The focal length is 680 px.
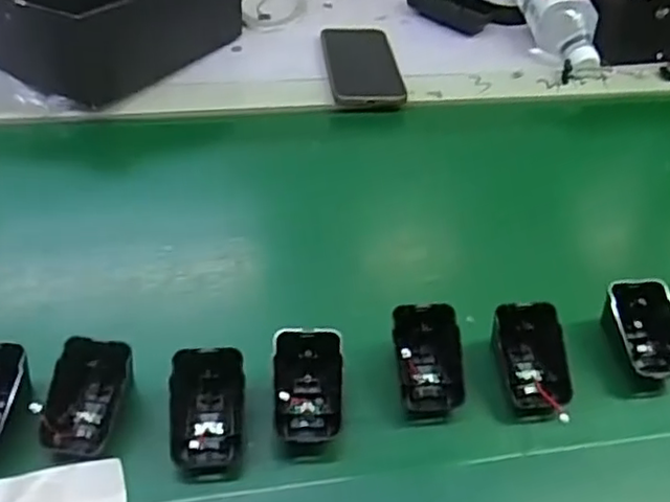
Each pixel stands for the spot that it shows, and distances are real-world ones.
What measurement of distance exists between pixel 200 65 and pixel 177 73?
29mm

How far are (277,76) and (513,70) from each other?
0.266m

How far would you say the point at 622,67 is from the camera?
2.537ft

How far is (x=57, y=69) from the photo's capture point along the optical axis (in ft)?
2.112

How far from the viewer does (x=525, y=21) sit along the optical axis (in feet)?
2.681

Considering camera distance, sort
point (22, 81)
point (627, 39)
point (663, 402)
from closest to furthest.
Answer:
point (22, 81) → point (627, 39) → point (663, 402)

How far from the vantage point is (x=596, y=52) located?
0.737 m

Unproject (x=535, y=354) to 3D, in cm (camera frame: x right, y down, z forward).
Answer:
(13.5, 7.0, 46.1)

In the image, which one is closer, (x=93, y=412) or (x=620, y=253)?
(x=93, y=412)

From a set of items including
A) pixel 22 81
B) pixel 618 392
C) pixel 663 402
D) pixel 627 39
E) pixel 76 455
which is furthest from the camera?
pixel 663 402

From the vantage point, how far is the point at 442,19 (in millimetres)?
837

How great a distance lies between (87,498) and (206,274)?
20.8cm

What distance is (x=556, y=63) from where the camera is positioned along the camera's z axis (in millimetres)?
766

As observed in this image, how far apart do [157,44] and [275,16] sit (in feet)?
0.613

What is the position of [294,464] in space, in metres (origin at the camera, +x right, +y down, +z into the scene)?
(-0.025, 0.135, 0.431)

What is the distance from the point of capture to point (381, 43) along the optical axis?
2.549ft

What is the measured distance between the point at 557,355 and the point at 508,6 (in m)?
0.540

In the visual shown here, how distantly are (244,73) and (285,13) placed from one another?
14.7 cm

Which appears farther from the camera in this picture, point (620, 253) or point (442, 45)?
point (620, 253)

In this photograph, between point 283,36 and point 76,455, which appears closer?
point 76,455

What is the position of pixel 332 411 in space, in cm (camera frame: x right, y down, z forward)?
(-0.2, 10.0, 42.4)

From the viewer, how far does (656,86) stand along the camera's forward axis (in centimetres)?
77.0

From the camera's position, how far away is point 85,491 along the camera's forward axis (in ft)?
1.168
